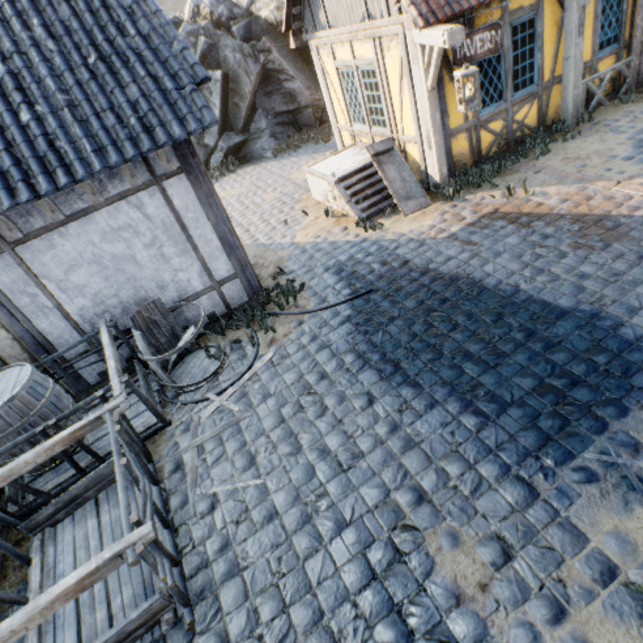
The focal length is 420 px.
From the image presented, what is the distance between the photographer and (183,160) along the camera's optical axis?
18.7ft

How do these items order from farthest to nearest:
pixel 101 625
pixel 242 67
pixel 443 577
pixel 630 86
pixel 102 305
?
pixel 242 67, pixel 630 86, pixel 102 305, pixel 101 625, pixel 443 577

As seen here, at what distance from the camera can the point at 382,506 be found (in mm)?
3901

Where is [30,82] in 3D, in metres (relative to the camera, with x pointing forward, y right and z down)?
(4.57, -3.16, -2.60)

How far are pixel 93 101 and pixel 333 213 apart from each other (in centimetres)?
502

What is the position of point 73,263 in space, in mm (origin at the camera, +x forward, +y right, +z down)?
(5734, -3326, -794)

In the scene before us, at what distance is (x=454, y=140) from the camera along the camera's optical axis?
7890mm

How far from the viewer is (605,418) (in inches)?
151

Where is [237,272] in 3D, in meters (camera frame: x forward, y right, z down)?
(6.79, -1.35, -0.80)

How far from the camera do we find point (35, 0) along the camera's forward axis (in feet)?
15.5

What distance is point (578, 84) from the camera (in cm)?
821

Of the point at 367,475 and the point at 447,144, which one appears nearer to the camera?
the point at 367,475

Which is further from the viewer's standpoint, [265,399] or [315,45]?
[315,45]

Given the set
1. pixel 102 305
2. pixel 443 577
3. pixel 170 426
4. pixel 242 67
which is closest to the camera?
pixel 443 577

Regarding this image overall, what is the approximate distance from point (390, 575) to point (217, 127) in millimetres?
14123

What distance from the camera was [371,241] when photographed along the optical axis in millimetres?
7668

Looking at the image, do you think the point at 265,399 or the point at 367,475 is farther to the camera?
the point at 265,399

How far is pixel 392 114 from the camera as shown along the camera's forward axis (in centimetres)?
823

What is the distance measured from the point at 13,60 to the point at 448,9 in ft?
19.5

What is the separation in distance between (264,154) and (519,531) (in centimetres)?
1357

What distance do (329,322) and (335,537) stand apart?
10.1 ft

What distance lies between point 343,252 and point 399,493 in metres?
4.71

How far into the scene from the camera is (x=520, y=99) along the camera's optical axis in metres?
8.12
